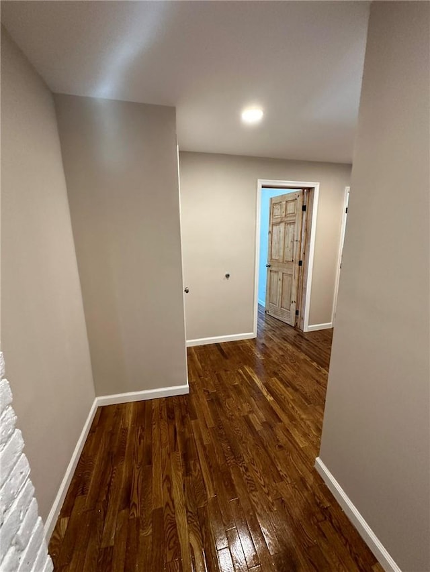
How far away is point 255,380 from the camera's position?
2.37m

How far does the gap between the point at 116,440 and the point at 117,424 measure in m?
0.16

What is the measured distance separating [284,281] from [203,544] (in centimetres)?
325

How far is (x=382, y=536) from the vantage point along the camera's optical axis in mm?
1029

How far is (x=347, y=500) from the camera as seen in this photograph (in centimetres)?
122

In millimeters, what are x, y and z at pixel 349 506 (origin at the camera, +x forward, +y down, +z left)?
(1196, 1171, -710)

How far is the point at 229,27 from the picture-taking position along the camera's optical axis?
1045mm

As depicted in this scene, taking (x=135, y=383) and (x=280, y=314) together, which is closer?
(x=135, y=383)

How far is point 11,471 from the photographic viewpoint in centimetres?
77

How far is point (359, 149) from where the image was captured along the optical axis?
3.41ft

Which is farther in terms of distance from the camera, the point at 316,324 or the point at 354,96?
the point at 316,324

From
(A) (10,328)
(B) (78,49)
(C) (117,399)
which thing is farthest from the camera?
(C) (117,399)

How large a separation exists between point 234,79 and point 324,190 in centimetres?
226

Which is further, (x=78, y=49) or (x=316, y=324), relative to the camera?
(x=316, y=324)

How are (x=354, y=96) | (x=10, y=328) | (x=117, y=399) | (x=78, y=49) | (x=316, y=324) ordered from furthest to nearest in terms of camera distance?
(x=316, y=324) → (x=117, y=399) → (x=354, y=96) → (x=78, y=49) → (x=10, y=328)

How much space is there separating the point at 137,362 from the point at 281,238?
290 centimetres

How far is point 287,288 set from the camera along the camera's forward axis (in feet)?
12.3

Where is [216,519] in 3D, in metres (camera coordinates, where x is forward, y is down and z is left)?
(1.19, 1.23, -0.01)

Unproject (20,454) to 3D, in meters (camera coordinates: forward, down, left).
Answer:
(0.83, 0.62, 0.71)

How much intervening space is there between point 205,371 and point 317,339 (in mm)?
1776

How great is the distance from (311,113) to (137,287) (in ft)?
6.48

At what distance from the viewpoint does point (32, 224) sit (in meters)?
1.18

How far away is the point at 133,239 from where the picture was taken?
5.88ft
